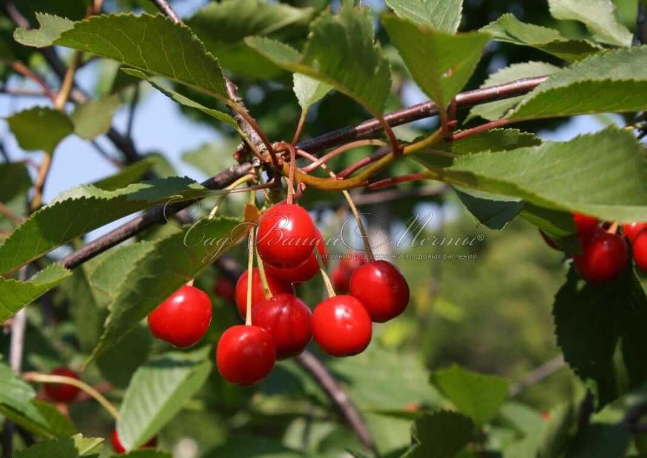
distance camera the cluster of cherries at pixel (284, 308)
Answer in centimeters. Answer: About 31.6 centimeters.
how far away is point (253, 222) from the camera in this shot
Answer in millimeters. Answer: The camera is 309 millimeters from point (253, 222).
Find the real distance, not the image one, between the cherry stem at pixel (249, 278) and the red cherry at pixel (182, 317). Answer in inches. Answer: Roughly 0.9 inches in a straight line.
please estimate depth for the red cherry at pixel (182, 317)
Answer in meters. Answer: Estimated at 0.317 meters.
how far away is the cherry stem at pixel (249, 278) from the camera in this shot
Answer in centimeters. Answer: Estimated at 32.2 centimeters.
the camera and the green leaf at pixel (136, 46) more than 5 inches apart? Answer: Yes
